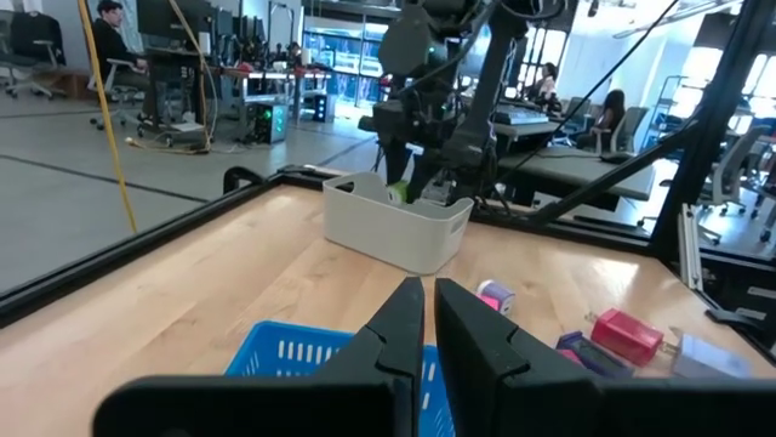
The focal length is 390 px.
Keeping the small red rectangular block seen at (632, 339) where it is, which way must the blue slatted plastic basket seen at (286, 350) be moved to reach it, right or left?
right
Is a 200 millimetres forward movement of the gripper going to undershoot the blue slatted plastic basket seen at (286, 350) with the fingertips? (yes/no)
no
Should the gripper be moved down or up in the picture so that it moves toward the blue slatted plastic basket seen at (286, 350)?
down
